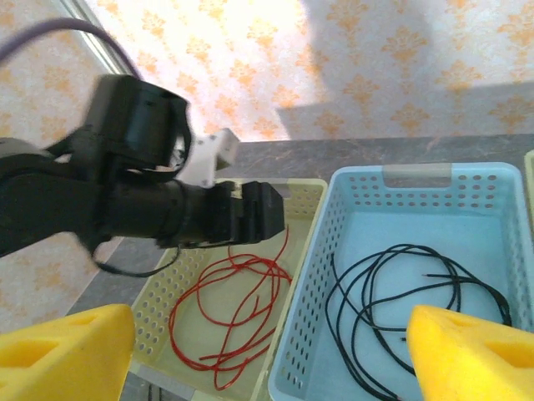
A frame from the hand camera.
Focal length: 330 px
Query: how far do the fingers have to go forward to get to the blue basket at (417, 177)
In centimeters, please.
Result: Roughly 30.8 cm.
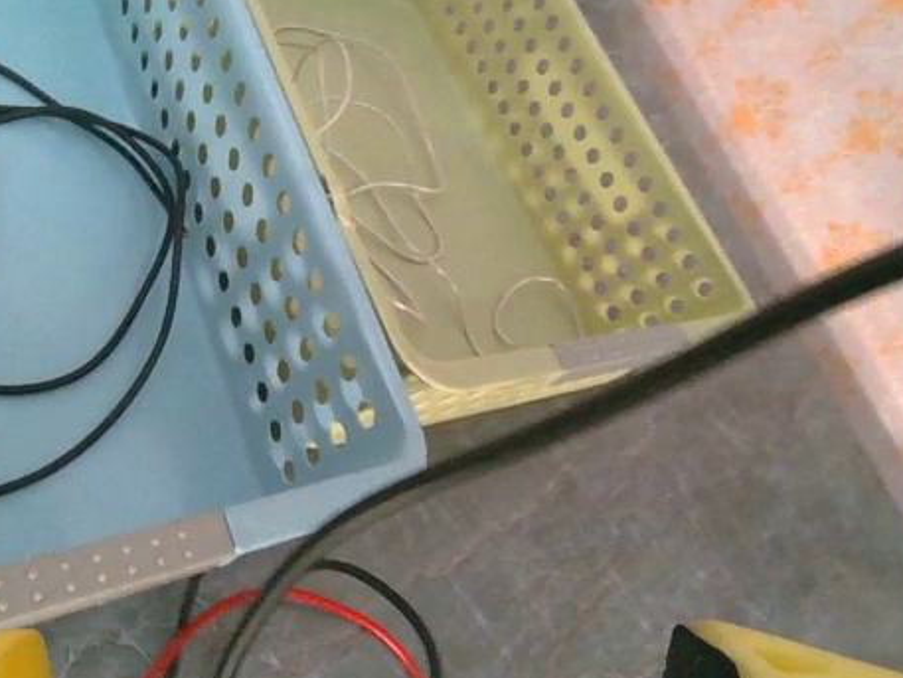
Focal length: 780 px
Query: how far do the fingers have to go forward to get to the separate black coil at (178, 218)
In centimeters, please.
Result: Roughly 21.0 cm.
